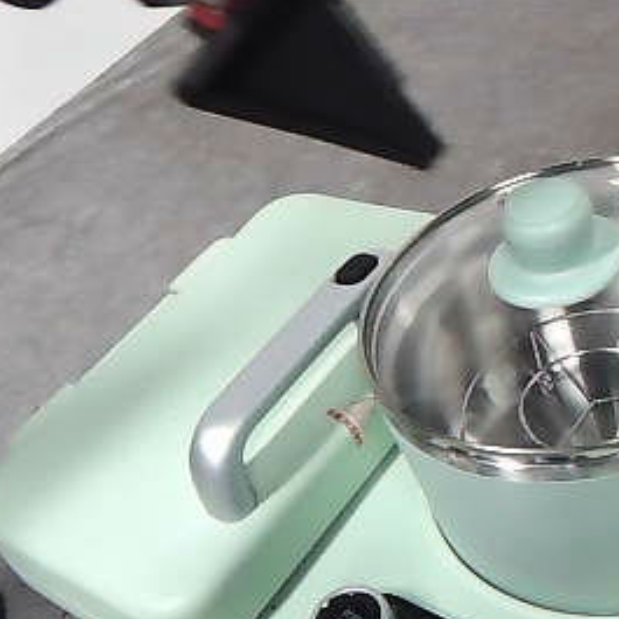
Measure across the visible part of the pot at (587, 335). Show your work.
Physical size ≈ 16.5 cm
Edges: (474, 572), (580, 162)
Apparent size = √((580 − 474)² + (572 − 162)²) = 423 px
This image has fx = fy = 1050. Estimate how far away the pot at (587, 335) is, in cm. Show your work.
Depth = focal length × physical size ÷ apparent size = 1050 × 16.5 ÷ 423 = 41.0 cm
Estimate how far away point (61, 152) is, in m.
0.945
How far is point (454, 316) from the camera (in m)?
0.417
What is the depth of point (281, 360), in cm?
43.8
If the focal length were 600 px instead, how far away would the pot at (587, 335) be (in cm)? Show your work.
Depth = focal length × physical size ÷ apparent size = 600 × 16.5 ÷ 423 = 23.4 cm
